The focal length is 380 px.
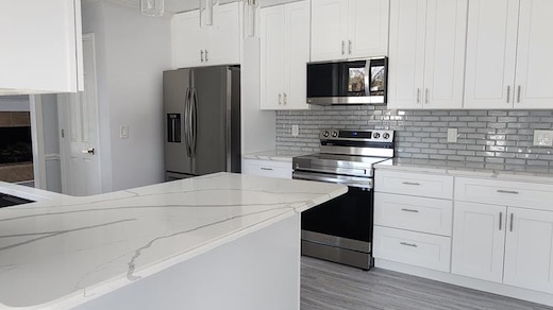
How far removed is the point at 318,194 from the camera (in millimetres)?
1806

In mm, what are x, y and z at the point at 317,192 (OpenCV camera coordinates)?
(199, 183, 1854)

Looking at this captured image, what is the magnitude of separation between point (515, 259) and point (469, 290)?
1.32 ft

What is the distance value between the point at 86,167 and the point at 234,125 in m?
1.57

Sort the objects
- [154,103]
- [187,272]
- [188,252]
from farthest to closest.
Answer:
[154,103] → [187,272] → [188,252]

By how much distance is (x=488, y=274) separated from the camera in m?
2.70

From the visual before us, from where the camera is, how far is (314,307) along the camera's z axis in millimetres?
2543

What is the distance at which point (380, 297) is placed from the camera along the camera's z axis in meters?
2.68

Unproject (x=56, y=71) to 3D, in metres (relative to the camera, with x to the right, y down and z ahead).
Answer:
(-0.52, -0.20, 0.91)

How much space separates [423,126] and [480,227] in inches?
40.0

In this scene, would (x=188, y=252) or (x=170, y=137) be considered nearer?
(x=188, y=252)

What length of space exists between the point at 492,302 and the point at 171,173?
9.99ft

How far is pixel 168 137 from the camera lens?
157 inches

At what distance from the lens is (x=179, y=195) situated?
5.82 ft

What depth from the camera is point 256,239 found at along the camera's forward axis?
1.80m

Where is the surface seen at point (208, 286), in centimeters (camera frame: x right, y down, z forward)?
(-28, 53, 157)

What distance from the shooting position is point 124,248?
1.07m

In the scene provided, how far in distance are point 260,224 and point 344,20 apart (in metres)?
2.56

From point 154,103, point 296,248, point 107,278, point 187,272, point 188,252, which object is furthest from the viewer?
point 154,103

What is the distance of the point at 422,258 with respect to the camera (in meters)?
2.94

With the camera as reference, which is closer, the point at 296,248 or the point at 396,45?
the point at 296,248

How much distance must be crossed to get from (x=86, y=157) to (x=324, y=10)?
8.95ft

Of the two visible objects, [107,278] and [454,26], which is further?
[454,26]
